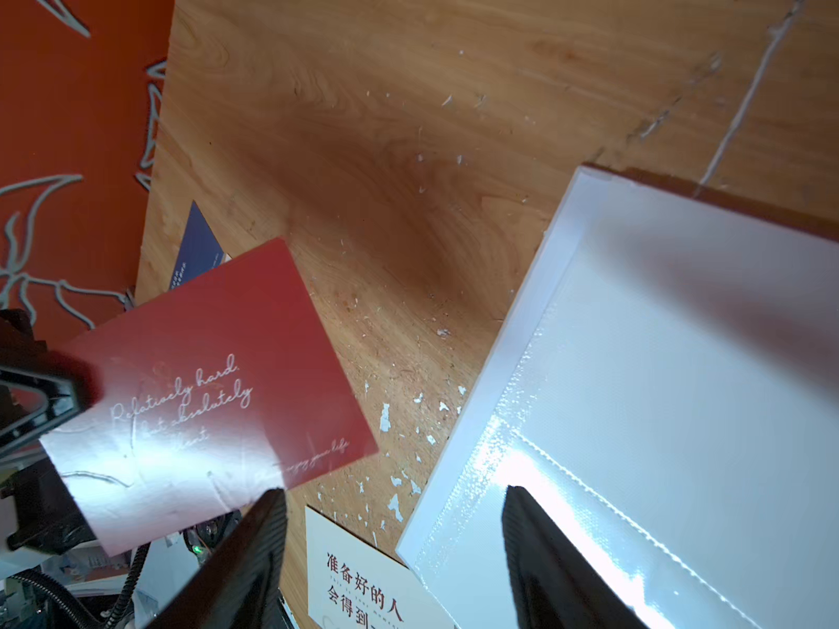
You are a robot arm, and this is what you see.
Prompt: If you ran np.fliplr on the photo, which side would the navy blue card near <202, 254> appear on, right or left?
1. left 2. right
Response: 2

Prompt: Would the red card near <223, 413> need a longer hook than the navy blue card near <202, 254> to pull it in to the camera?
1. yes 2. no
Response: 2

Prompt: If you scatter-plot the objects' pixel coordinates on matplotlib's default y-up axes without inverting them, which of the navy blue card near <202, 254> or the white card near <366, 593> is plotted lower?
1. the white card 2. the navy blue card
Response: 2

Prompt: If you reflected this image in a mirror held along its bottom edge, would the reflection show the navy blue card near <202, 254> to the left or right of the white card near <366, 593>?
1. left 2. right
Response: 1

Prompt: So that the arms' paths don't cross, which object should the left-hand arm in the image handle, the red card near <223, 413> or the white card near <366, 593>?
1. the white card 2. the red card
Response: 2

Prompt: Advising a photographer using on-camera flash on two matching objects: which risks being overexposed, the red card near <223, 413> or the white card near <366, 593>?
1. the red card 2. the white card
Response: 1

